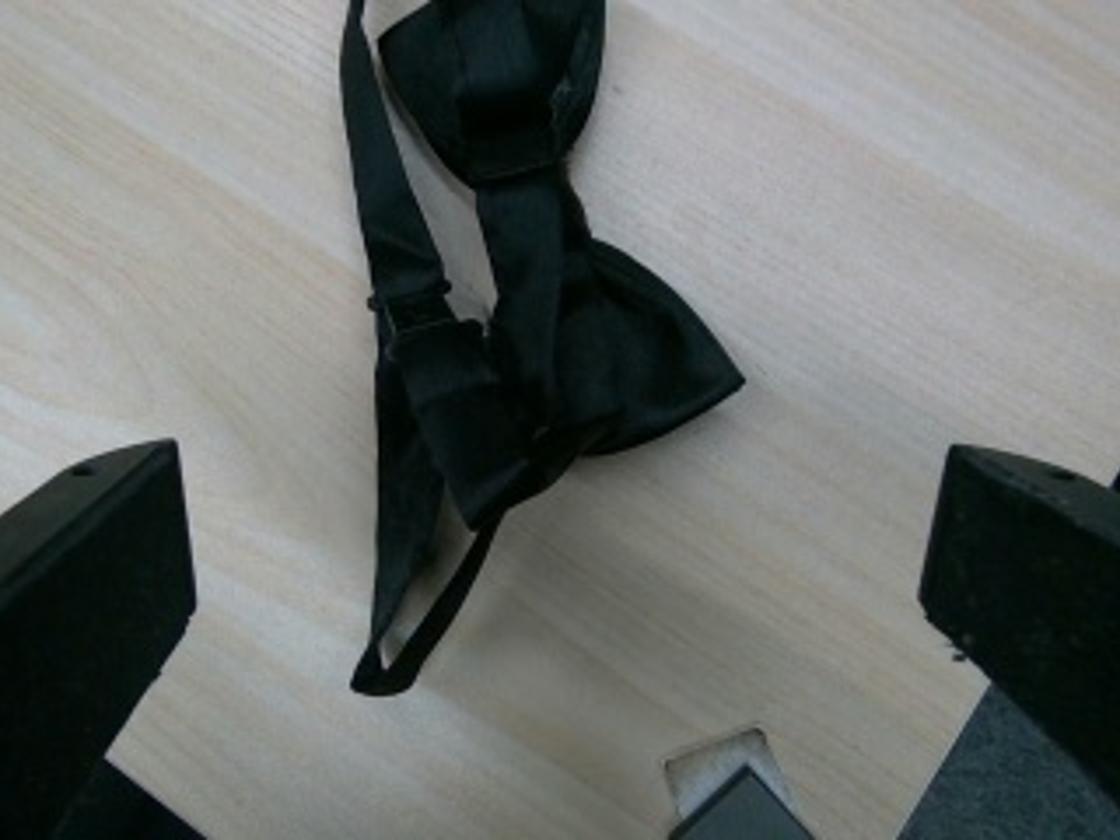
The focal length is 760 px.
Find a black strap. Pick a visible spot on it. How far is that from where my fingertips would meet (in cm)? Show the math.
Where the fingertips would meet: at (548, 463), depth: about 11.2 cm
Black strap: at (596, 365), depth: about 12.9 cm
Forward = object depth - fingertip depth = 12.9 - 11.2 = 1.7 cm
Right of the fingertips: about 0.9 cm
Down from the fingertips: about -1.6 cm
Distance = sqrt(forward^2 + right^2 + down^2) = sqrt(1.7^2 + 0.9^2 + (-1.6)^2) = 2.5 cm
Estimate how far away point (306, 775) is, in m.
0.15
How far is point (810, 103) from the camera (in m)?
0.15
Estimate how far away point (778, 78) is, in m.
0.15
